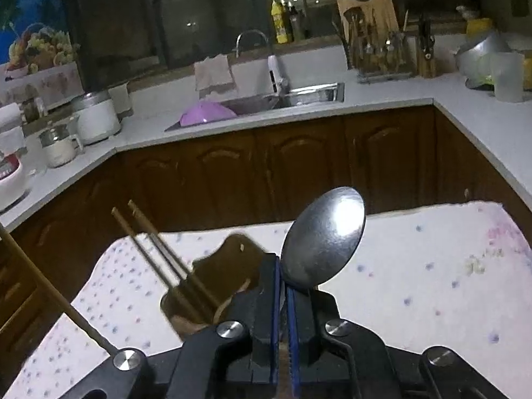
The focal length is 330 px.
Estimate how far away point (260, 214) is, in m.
1.48
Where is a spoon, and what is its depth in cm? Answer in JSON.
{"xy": [323, 238], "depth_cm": 10.0}
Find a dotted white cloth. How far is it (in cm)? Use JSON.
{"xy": [455, 277], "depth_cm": 40.9}
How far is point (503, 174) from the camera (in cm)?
56.2
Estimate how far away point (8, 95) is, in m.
1.43
